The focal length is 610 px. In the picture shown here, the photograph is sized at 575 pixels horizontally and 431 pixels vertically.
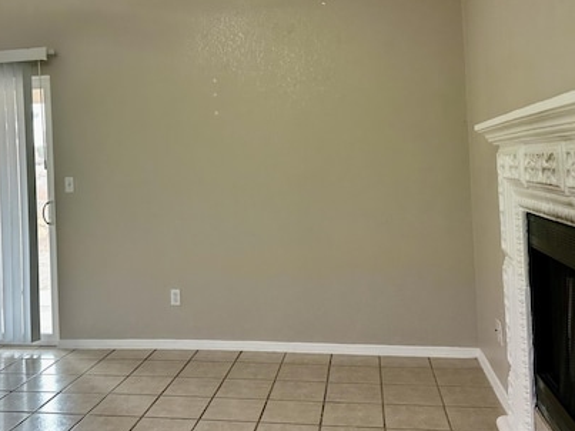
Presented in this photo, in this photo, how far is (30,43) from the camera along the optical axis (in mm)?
4073

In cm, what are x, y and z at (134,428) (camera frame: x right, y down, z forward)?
(-74, 102, 297)

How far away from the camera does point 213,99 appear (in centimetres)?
403

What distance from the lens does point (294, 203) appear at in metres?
4.05

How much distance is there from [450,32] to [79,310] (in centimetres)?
306

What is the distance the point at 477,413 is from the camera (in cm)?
320

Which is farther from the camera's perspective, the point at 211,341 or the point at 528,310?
the point at 211,341

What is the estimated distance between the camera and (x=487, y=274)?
11.8ft

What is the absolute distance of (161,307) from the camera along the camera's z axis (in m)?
4.20

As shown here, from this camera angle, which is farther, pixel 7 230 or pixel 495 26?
pixel 7 230

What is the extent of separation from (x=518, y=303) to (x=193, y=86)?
2433mm

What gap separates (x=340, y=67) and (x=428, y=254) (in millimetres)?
1305

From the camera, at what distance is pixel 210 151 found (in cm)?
406

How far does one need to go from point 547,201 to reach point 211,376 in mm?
2281

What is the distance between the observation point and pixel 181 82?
159 inches

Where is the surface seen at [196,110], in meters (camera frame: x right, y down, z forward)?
(-0.61, -0.70, 4.04)

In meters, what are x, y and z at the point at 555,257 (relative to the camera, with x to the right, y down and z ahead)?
(0.87, 0.13, 2.13)

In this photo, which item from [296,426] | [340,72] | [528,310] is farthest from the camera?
[340,72]

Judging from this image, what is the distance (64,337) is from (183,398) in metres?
1.33

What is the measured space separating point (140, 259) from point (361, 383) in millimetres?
1650

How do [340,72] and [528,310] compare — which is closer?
[528,310]

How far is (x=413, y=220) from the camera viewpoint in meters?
3.99

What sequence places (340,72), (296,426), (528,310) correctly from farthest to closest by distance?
(340,72) → (296,426) → (528,310)
